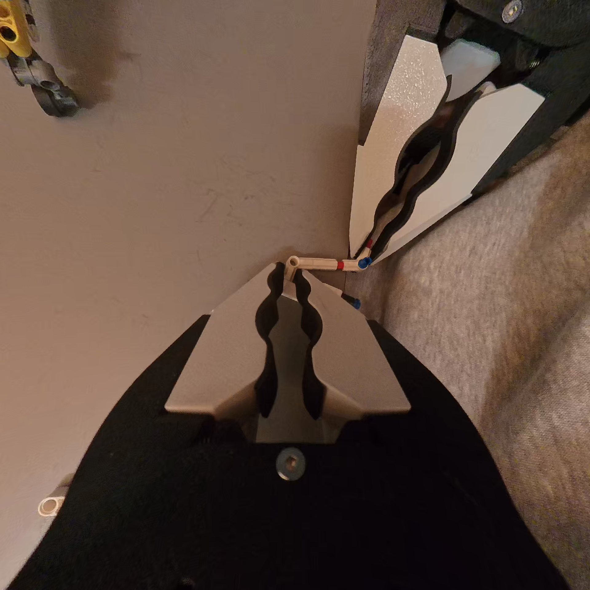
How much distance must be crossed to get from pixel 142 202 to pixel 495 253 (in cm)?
21.8

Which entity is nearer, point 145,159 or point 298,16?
point 145,159

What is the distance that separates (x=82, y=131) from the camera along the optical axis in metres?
0.14

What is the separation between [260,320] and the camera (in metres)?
0.10

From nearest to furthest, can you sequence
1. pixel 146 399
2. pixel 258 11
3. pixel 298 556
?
1. pixel 298 556
2. pixel 146 399
3. pixel 258 11

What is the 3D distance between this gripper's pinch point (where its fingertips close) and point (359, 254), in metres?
0.04

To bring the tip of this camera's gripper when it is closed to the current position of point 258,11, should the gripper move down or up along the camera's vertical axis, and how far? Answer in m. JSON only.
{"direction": "up", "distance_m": 0.185}

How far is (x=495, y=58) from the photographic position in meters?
0.11

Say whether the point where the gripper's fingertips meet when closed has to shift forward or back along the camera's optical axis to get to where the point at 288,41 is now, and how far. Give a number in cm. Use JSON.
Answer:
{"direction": "forward", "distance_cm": 2.4}

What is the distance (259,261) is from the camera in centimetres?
15.1

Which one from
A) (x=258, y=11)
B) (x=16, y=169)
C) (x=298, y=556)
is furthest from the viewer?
(x=258, y=11)

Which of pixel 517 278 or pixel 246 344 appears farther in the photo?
pixel 517 278

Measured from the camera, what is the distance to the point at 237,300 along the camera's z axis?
0.343 ft

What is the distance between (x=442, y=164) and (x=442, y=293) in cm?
7.2

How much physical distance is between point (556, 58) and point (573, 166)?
103 millimetres

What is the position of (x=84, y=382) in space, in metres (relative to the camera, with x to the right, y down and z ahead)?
(-0.103, 0.043, 0.122)

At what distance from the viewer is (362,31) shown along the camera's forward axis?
194 mm

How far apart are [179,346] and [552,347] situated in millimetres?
159

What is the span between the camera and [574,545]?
0.08m

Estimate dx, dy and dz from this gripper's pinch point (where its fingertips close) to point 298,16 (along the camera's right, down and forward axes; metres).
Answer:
(0.002, -0.190, 0.029)

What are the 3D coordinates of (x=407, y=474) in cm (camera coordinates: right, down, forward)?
(2.2, 3.5, 4.9)

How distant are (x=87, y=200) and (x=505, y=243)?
9.85 inches

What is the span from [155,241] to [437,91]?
0.505 ft

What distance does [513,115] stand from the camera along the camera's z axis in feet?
0.35

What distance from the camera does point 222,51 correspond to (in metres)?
0.16

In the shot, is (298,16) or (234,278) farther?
(298,16)

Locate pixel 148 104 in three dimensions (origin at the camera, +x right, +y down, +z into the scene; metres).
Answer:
(-0.087, -0.113, 0.147)
